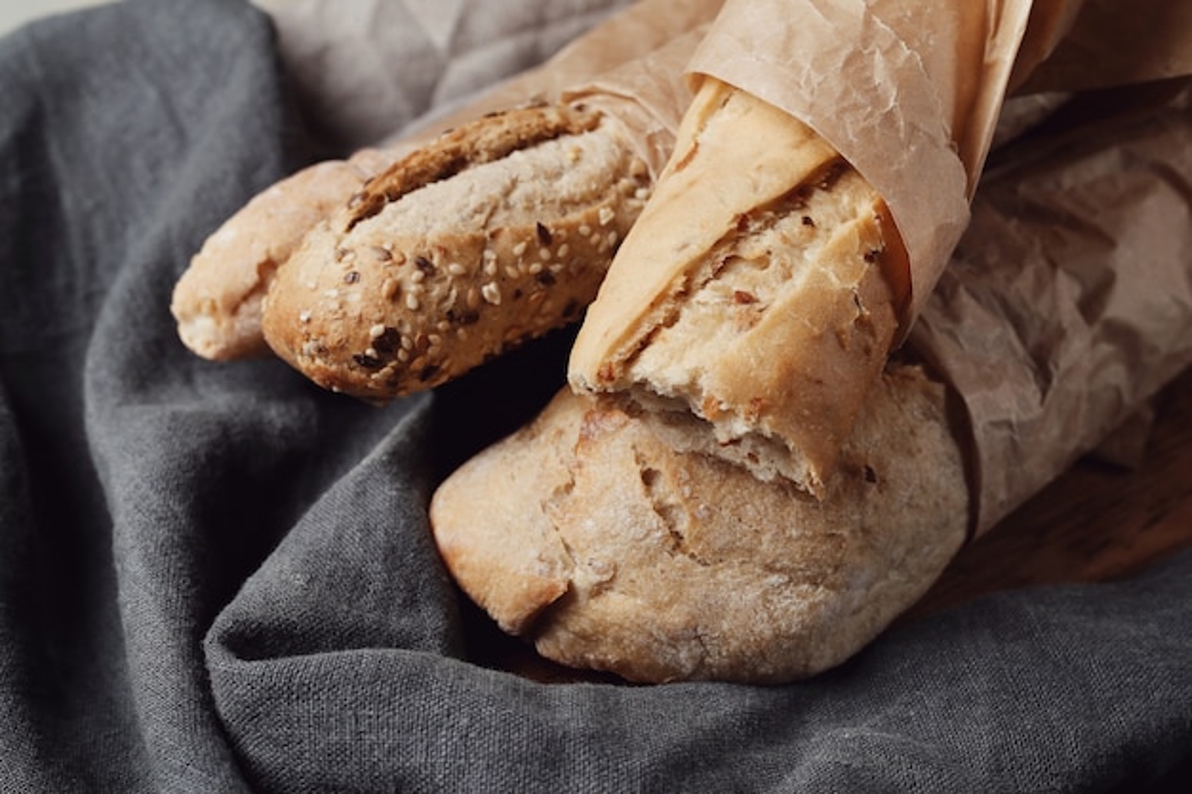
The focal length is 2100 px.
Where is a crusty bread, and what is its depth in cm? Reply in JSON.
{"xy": [701, 537], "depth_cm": 51.2}
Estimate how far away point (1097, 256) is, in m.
0.58
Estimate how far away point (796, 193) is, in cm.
50.6
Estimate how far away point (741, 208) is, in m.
0.50
